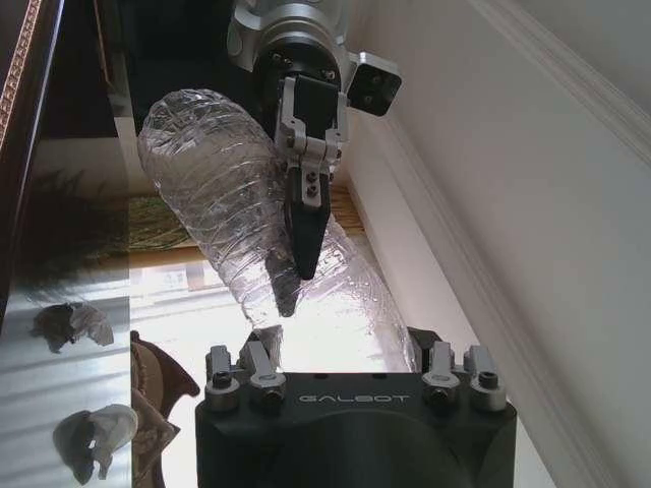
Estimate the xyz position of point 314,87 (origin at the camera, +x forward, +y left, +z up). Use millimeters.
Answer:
(219, 3, 88)

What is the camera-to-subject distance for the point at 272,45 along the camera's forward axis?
0.280 m

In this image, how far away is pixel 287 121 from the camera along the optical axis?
0.647 ft

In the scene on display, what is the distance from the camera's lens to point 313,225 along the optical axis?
0.182 meters

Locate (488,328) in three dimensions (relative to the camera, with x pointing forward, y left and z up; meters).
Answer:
(1.844, -0.782, -0.380)

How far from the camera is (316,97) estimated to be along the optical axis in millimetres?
217

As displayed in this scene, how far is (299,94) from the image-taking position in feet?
0.705

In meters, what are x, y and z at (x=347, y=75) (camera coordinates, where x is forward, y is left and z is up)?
(0.333, -0.022, 0.144)

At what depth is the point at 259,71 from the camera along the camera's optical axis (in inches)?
11.06

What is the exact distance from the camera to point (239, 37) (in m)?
0.312

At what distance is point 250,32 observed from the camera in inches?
12.05

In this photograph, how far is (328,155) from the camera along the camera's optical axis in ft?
0.652
